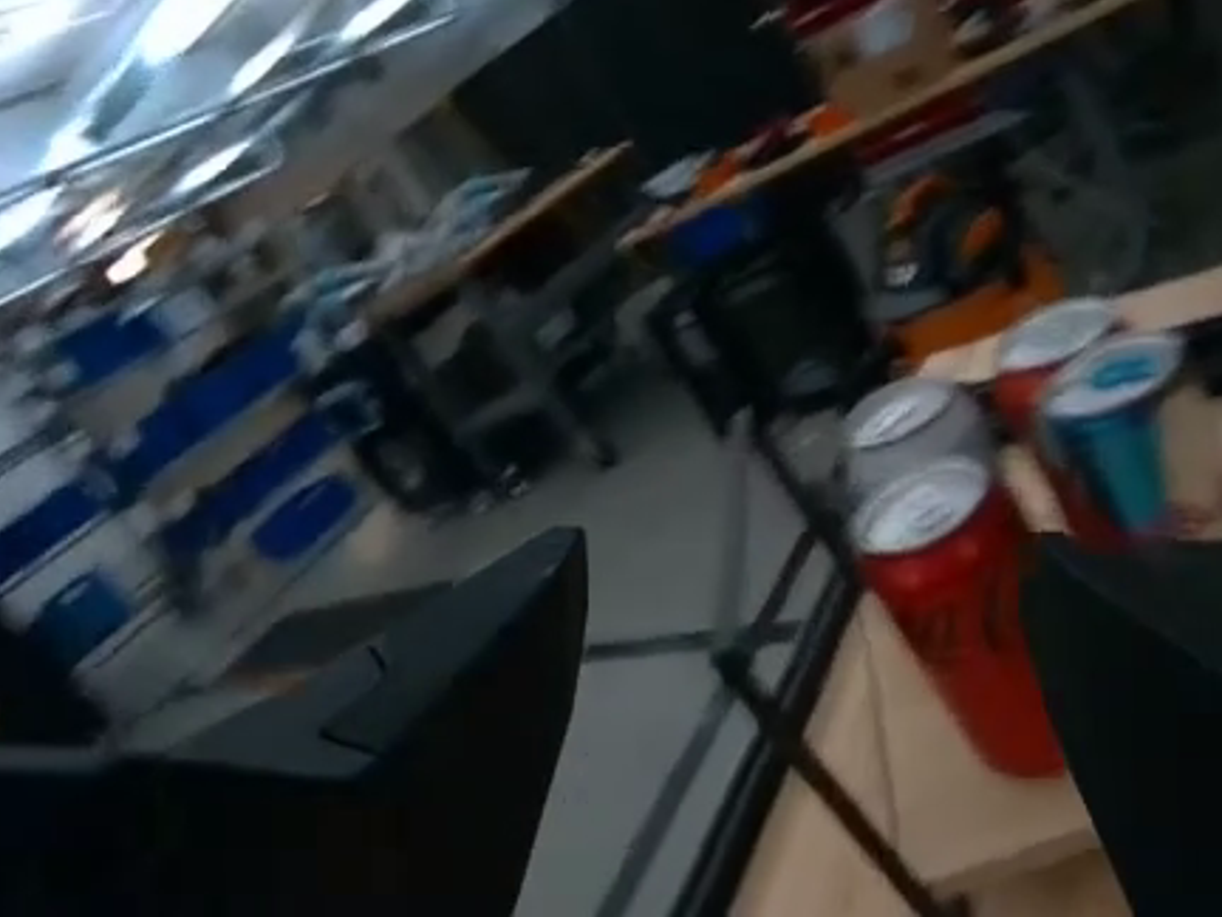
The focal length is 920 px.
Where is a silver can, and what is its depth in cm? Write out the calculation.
Pixel: (915, 423)
Endpoints: (845, 448), (982, 413)
Apparent size = √((982 − 845)² + (448 − 413)²) = 141 px
Physical size ≈ 6.2 cm
Depth = focal length × physical size ÷ apparent size = 920 × 6.2 ÷ 141 = 40.5 cm
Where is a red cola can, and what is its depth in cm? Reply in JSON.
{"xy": [1073, 324], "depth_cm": 38.9}
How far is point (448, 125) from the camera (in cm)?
466.3
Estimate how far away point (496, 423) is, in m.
4.13
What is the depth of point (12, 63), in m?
4.38
